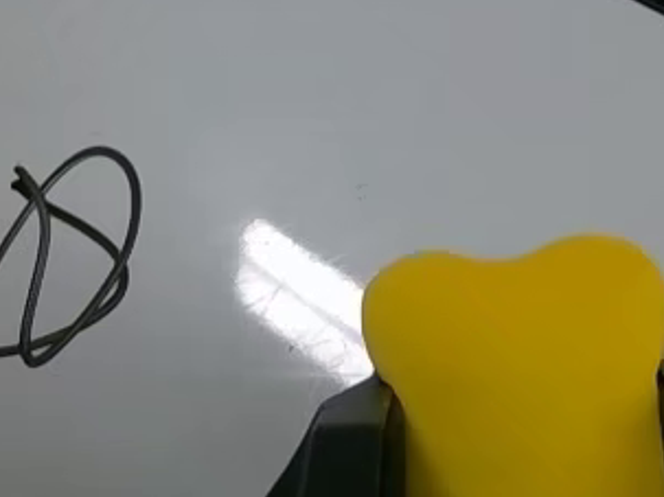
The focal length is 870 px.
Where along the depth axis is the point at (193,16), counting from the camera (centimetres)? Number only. 14.7
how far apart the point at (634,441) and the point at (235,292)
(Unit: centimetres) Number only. 6.1
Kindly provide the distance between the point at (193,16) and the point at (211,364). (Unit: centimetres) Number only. 5.9
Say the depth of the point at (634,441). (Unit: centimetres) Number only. 8.5
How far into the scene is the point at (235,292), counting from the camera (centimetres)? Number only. 12.5
